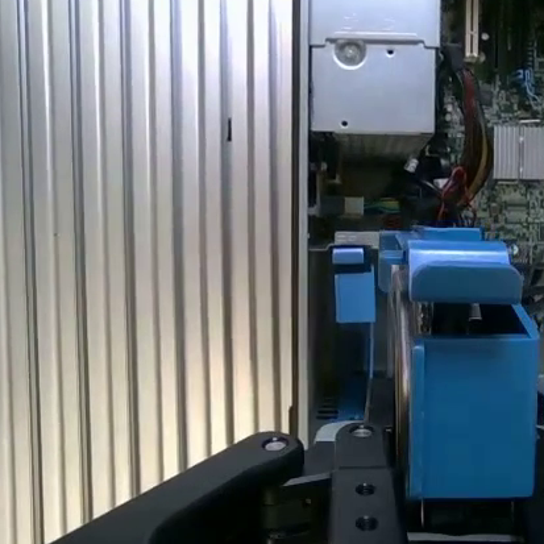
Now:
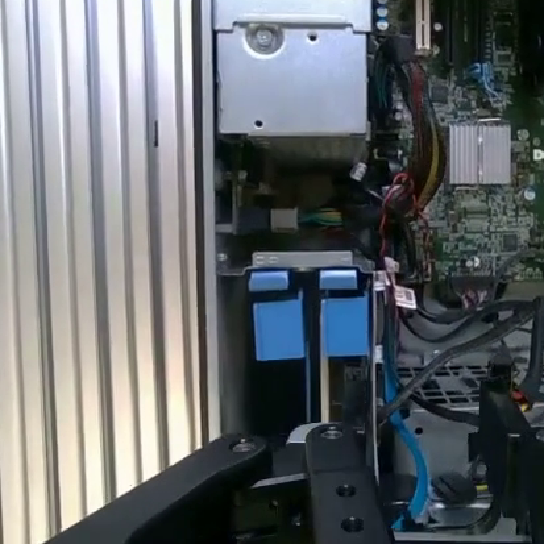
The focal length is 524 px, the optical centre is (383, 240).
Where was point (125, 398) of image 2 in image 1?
[198, 364]
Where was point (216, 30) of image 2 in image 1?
[311, 46]
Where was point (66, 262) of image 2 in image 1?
[149, 243]
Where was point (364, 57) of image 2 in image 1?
[433, 68]
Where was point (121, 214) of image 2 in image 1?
[198, 200]
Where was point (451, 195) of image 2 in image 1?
[493, 189]
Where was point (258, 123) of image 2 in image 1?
[344, 123]
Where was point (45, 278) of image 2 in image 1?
[131, 256]
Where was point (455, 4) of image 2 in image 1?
[500, 16]
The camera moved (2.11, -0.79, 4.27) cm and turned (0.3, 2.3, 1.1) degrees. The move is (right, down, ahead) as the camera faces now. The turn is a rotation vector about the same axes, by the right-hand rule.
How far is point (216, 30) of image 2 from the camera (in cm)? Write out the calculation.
Match in image 1: (311, 46)
Lens distortion: small
With the camera's turn undone = (311, 46) rotated by (-0.3, -2.3, -1.1) degrees = (286, 49)
Parallax in x = 286 − 216 = 70 px
Pixels from centre = 286 − 383 = -97 px
Depth = (focal length × move right − pixels from centre × move ahead) ÷ parallax = (524 × 2.11 − (-97) × 4.27) ÷ 70 = (1105.64 − (-414.19)) ÷ 70 = 1519.83 ÷ 70 = 21.7 cm
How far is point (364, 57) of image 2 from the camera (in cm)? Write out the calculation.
Match in image 1: (433, 68)
Lens distortion: small
With the camera's turn undone = (433, 68) rotated by (-0.3, -2.3, -1.1) degrees = (409, 71)
Parallax in x = 409 − 364 = 45 px
Pixels from centre = 409 − 383 = 26 px
Depth = (focal length × move right − pixels from centre × move ahead) ÷ parallax = (524 × 2.11 − 26 × 4.27) ÷ 45 = (1105.64 − 111.02) ÷ 45 = 994.62 ÷ 45 = 22.1 cm
